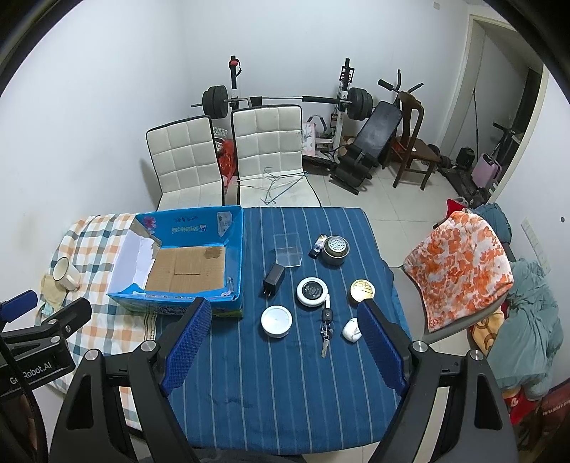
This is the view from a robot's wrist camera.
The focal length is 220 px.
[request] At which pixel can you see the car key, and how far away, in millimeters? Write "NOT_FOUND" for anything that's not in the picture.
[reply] (326, 326), 476 mm
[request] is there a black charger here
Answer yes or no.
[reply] yes
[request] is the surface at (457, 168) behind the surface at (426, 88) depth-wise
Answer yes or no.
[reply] yes
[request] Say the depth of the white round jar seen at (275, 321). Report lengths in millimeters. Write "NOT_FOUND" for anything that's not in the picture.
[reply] About 458 mm.
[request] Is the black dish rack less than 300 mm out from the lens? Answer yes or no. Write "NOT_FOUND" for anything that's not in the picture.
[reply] NOT_FOUND
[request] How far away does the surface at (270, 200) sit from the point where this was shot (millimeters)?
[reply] About 1171 mm.
